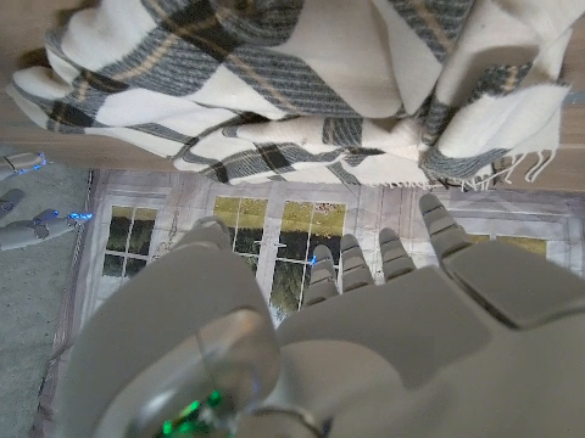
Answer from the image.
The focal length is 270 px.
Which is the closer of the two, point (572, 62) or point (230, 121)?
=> point (572, 62)
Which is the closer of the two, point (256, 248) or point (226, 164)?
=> point (226, 164)
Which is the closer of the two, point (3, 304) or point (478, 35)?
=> point (478, 35)
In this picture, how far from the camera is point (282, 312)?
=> roughly 22.8 inches
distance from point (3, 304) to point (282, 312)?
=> roughly 30.6 inches
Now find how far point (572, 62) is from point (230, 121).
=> roughly 13.7 inches
